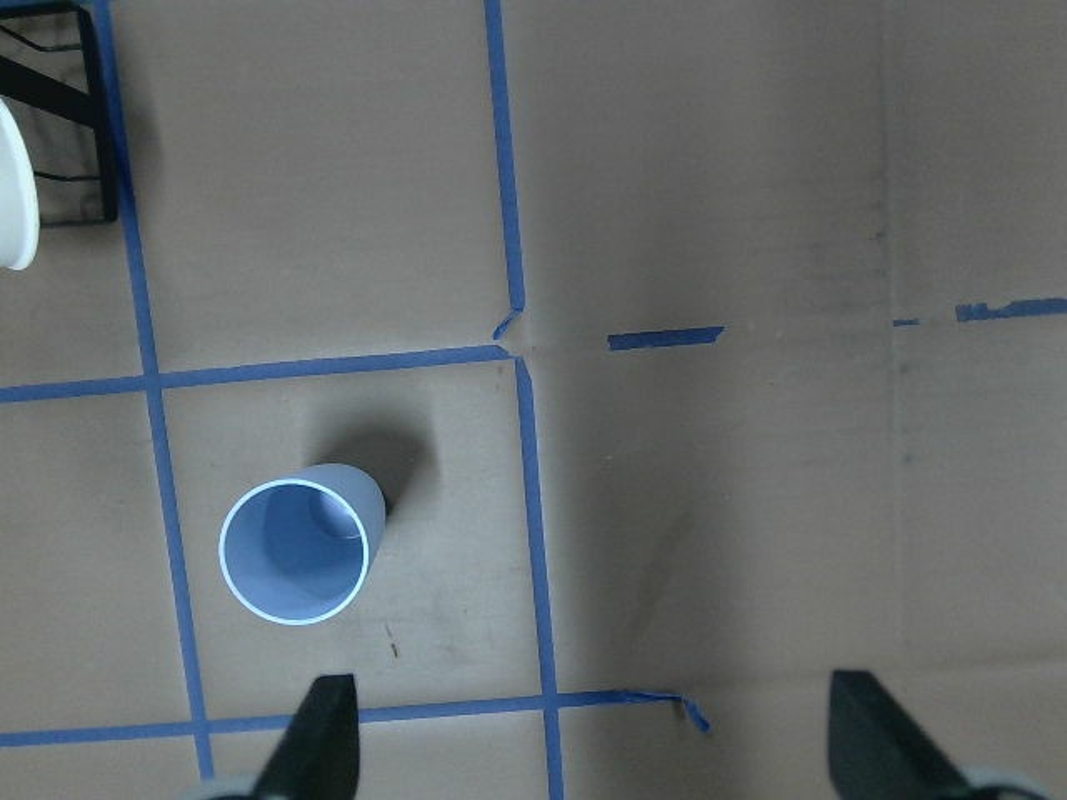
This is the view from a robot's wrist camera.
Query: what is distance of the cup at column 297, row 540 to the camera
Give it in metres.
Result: 0.486
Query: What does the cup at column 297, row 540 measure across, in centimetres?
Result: 9.1
